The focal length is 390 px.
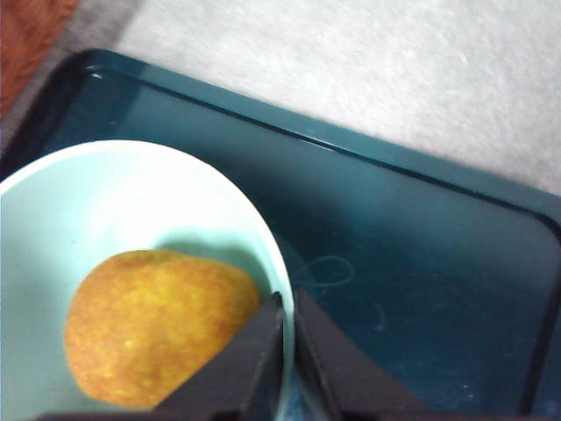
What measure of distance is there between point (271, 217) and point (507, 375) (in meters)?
0.112

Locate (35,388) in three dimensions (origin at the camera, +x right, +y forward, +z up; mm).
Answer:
(-84, 132, -60)

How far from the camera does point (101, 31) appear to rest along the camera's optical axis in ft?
0.716

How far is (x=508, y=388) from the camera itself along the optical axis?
5.88 inches

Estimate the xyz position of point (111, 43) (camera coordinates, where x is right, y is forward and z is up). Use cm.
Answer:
(-9.5, 21.5, 9.0)

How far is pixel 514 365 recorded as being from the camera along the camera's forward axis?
5.95 inches

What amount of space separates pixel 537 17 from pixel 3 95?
26.7 cm

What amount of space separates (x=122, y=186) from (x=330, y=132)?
9.2 cm

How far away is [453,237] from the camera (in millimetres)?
166

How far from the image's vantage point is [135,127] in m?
0.197

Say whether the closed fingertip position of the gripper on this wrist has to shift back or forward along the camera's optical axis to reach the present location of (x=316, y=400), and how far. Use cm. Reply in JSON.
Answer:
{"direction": "back", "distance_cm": 3.7}

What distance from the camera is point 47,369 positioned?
0.138 m

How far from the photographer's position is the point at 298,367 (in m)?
0.109

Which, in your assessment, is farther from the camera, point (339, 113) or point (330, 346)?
point (339, 113)

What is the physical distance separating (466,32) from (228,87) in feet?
0.392

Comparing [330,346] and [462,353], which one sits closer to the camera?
[330,346]

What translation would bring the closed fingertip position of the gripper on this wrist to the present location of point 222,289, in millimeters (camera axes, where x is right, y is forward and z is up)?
(-22, 2, 4)

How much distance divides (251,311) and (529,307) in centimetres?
11.0

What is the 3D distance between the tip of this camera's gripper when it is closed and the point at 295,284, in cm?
4.6

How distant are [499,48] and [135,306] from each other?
19.3cm

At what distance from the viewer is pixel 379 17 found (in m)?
0.200

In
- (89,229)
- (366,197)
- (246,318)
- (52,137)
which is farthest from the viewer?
(52,137)

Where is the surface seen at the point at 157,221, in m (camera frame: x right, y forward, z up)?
(-0.050, 0.153, -0.005)

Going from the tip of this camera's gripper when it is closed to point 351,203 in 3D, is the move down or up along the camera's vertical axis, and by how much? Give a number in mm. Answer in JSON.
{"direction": "up", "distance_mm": 32}

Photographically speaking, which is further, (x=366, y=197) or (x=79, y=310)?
(x=366, y=197)

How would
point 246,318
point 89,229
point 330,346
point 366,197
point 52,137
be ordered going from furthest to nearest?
point 52,137 → point 366,197 → point 89,229 → point 246,318 → point 330,346

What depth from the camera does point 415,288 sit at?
0.533 feet
